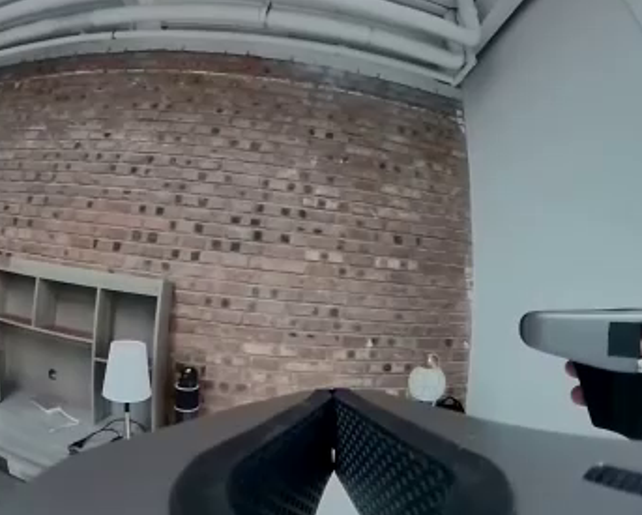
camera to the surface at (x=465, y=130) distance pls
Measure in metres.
The camera is 1.443 metres from the surface at (x=465, y=130).
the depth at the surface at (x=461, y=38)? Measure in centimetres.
Close to 100.5 centimetres.
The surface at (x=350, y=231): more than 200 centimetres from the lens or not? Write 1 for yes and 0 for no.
0
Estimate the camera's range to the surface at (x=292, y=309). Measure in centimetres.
The surface at (x=292, y=309) sits about 114.6 centimetres away.
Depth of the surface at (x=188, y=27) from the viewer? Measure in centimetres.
I'd say 110.2 centimetres.
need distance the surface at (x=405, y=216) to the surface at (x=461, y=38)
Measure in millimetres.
Close to 882 millimetres.
